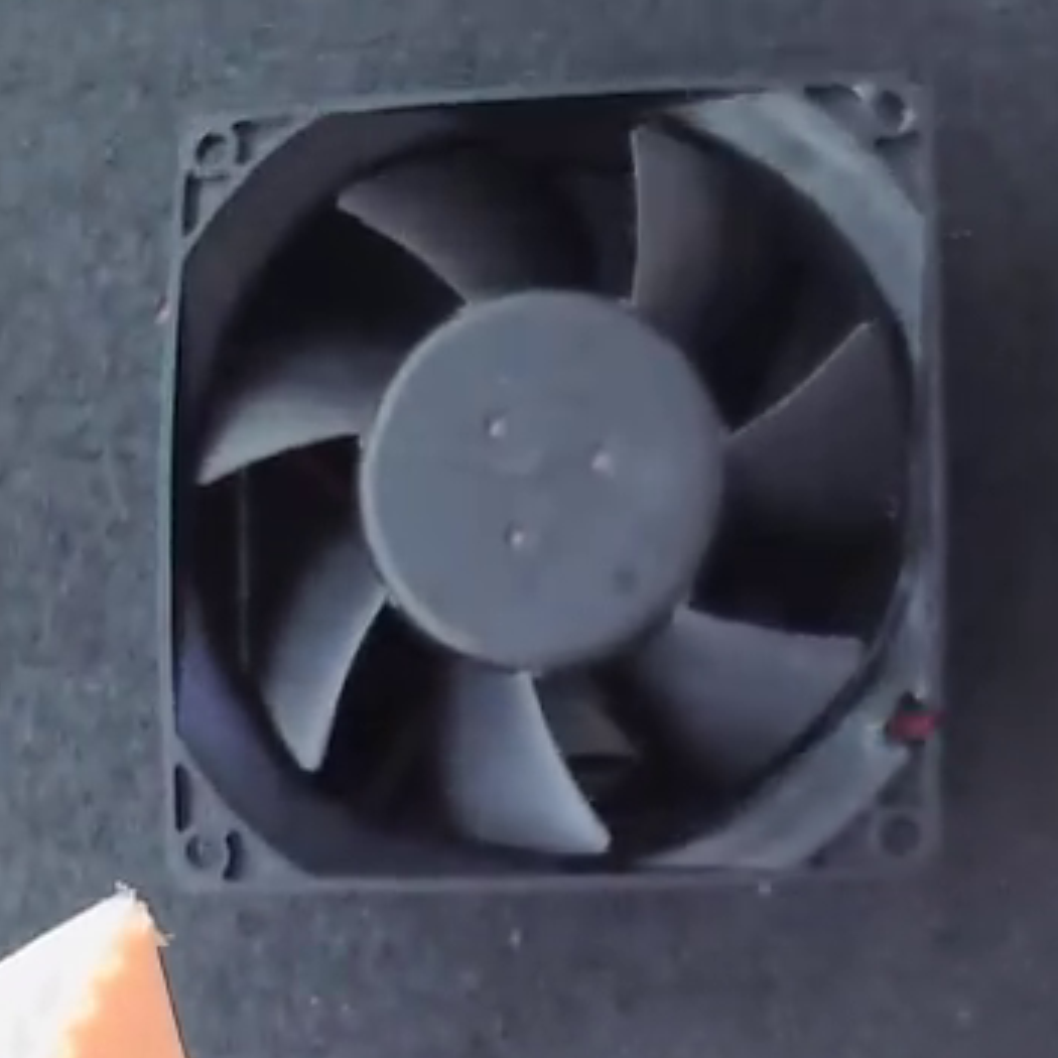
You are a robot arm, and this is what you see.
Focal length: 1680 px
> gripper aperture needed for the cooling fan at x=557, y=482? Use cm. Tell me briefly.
The physical width of the cooling fan at x=557, y=482 comes out to 9.3 centimetres.
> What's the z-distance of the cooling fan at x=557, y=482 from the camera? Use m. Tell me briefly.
The cooling fan at x=557, y=482 lies at roughly 0.192 metres from the camera.
